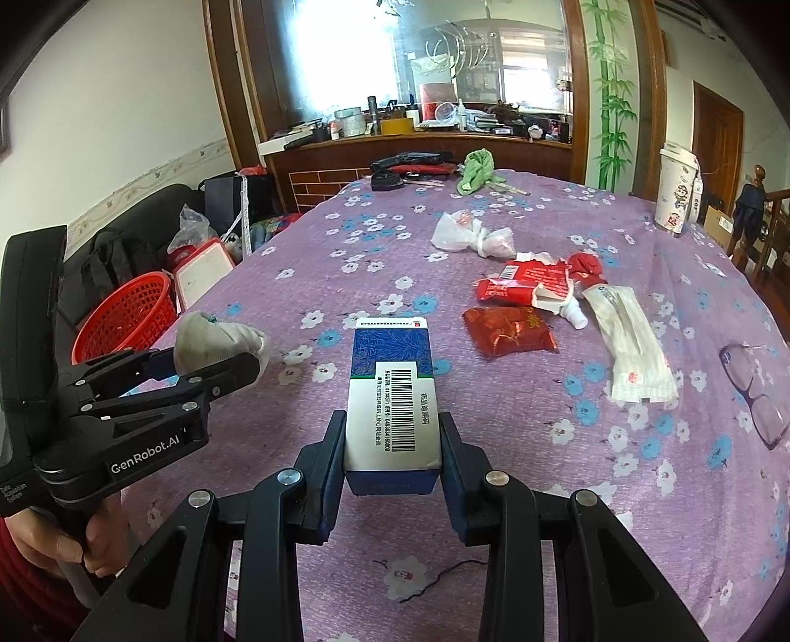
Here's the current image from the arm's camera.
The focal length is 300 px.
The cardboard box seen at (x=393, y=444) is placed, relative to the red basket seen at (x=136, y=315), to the right in this shot.
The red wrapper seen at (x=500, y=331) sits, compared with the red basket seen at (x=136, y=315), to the right in the photo.
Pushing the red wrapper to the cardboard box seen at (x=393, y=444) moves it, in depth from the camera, closer
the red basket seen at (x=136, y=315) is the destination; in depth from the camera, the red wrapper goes farther
